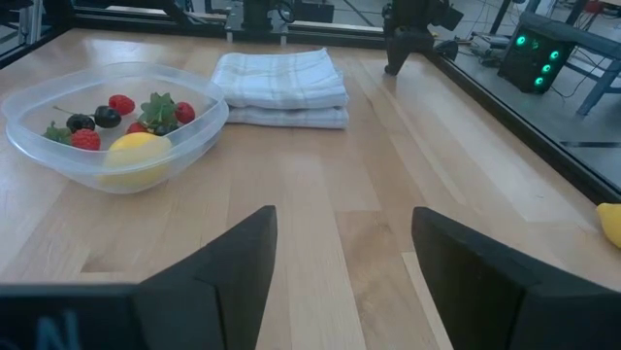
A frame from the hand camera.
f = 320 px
(1) As seen from the camera, a string stretched from the gripper to the lemon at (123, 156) would run in which direction, left or right?
Solution: left
(2) In a sideways sweep starting at the far right edge of the camera view, does the gripper line up with the lemon before or after its current spot?
Solution: after
